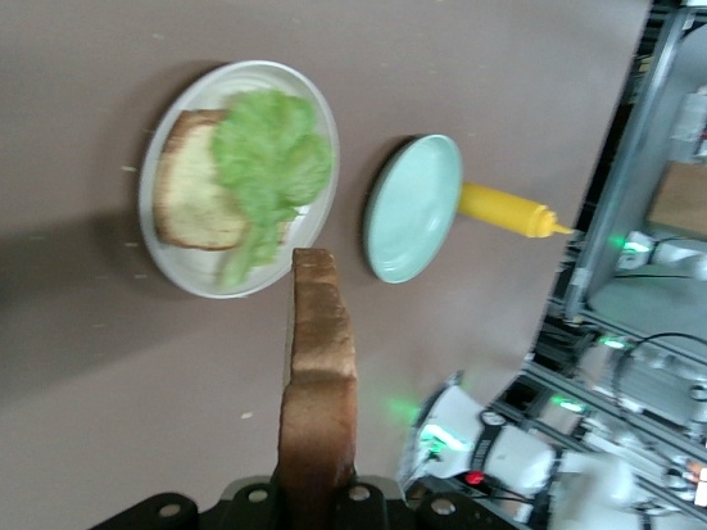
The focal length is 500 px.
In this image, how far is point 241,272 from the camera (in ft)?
1.48

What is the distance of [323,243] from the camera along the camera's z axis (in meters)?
0.56

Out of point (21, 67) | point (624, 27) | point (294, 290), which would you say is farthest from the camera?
point (624, 27)

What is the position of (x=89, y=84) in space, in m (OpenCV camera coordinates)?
(-0.166, -0.114, 0.309)

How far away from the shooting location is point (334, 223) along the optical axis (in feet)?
1.84

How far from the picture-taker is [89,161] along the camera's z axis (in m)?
0.33

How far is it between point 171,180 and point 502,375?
134.3 centimetres

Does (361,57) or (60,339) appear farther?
(361,57)

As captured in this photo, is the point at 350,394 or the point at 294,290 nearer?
the point at 350,394

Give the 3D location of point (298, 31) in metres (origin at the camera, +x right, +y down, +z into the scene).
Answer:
(-0.047, -0.199, 0.423)

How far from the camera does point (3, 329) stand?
0.32 metres

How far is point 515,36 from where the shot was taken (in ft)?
2.42

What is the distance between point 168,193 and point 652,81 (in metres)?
2.04

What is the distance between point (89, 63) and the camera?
1.001 feet

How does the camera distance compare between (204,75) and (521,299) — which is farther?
(521,299)

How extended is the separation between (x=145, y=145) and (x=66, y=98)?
0.06 metres

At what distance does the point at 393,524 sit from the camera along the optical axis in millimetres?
110

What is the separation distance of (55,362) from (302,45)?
0.32 metres

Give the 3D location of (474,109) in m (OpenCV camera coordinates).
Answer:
(0.175, -0.225, 0.720)

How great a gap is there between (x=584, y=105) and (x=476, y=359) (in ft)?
2.12

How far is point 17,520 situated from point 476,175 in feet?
2.37

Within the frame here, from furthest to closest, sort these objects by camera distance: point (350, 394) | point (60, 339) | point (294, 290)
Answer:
point (60, 339) > point (294, 290) > point (350, 394)

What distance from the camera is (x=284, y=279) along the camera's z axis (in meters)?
0.53
